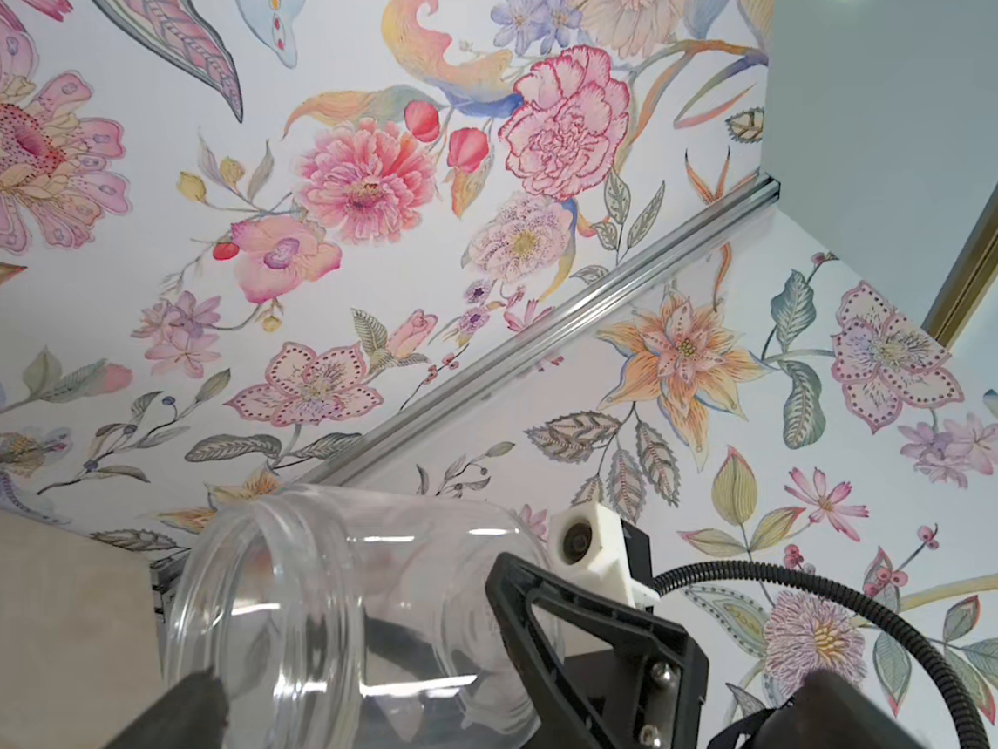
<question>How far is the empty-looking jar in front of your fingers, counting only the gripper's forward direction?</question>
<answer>About 4.3 centimeters.</answer>
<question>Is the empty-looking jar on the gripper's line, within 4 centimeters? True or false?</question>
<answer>False.</answer>
